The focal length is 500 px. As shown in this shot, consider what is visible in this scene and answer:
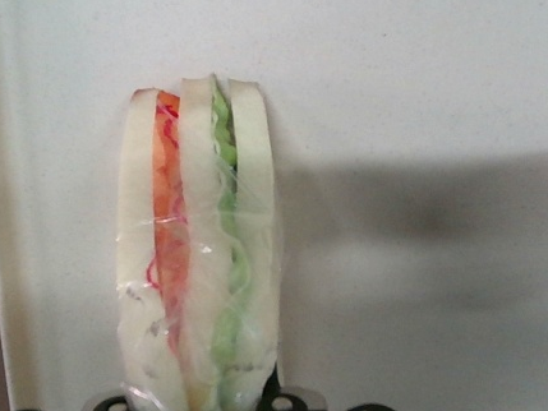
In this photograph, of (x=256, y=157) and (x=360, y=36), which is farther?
(x=360, y=36)

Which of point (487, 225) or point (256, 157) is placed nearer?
point (256, 157)

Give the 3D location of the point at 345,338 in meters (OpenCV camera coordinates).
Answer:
(0.029, 0.054, 0.207)

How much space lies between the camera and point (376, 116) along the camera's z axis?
7.34 inches

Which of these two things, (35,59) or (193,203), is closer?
(193,203)

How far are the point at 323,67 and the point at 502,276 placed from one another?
0.106m

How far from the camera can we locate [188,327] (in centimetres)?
11.9

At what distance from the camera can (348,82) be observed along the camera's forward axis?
0.184 meters

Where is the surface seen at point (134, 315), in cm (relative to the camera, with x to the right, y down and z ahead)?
(-3.5, 2.8, 12.3)

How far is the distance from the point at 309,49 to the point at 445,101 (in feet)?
0.175

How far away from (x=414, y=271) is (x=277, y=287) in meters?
0.084

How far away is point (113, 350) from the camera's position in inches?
8.35

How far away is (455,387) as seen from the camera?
20.9cm

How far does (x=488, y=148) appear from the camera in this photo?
0.614 feet

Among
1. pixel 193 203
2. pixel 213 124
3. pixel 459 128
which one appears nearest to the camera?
pixel 193 203

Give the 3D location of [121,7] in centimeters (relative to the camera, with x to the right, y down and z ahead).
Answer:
(-5.8, -7.5, 18.1)

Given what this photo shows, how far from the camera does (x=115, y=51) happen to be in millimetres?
185

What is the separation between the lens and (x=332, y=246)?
19.8 cm

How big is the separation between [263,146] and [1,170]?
11.0cm

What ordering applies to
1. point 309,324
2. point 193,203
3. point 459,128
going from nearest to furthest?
point 193,203, point 459,128, point 309,324

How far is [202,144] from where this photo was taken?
155 millimetres

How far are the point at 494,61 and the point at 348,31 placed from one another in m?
0.054

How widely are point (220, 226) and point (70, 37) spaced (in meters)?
0.106
